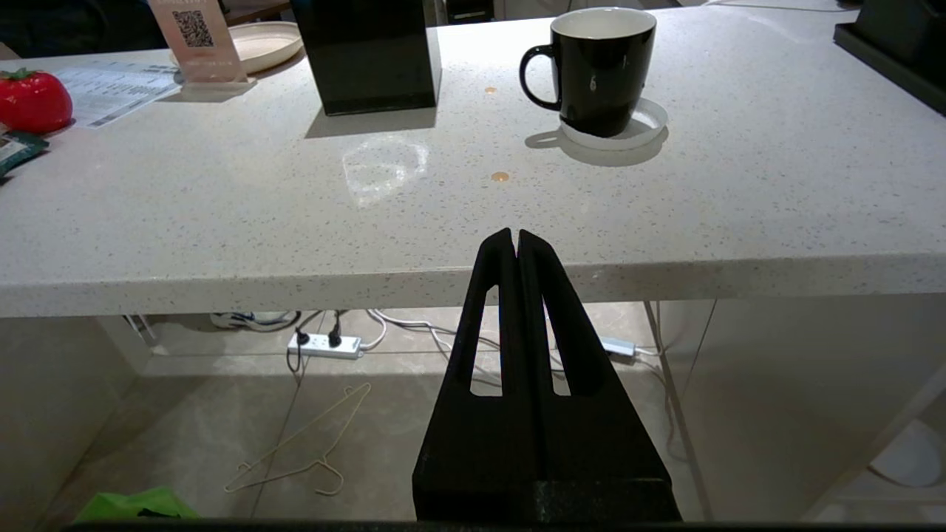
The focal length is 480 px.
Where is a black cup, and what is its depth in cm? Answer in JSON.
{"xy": [599, 49], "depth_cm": 39.8}
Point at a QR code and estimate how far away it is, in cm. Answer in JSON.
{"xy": [202, 39], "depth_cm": 57.8}
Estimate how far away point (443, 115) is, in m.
0.522
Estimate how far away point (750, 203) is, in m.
0.365
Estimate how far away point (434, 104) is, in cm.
53.7
